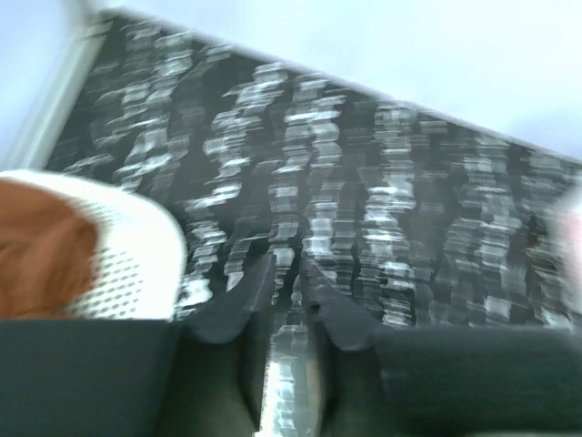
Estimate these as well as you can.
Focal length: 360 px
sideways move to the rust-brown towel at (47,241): left by 27 cm
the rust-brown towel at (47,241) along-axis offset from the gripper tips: 15 cm
